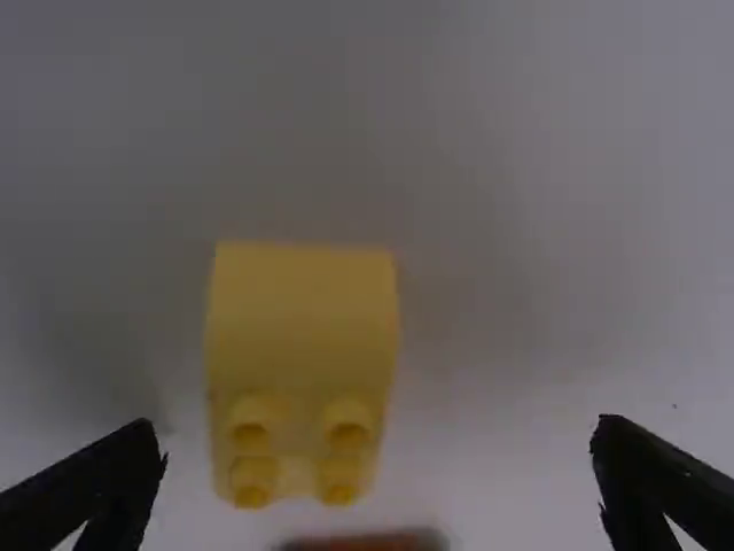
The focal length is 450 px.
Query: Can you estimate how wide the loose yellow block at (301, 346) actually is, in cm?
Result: 3.0 cm
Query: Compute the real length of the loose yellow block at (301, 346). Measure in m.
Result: 0.050 m
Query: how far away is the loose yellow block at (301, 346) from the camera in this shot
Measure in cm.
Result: 7.0 cm
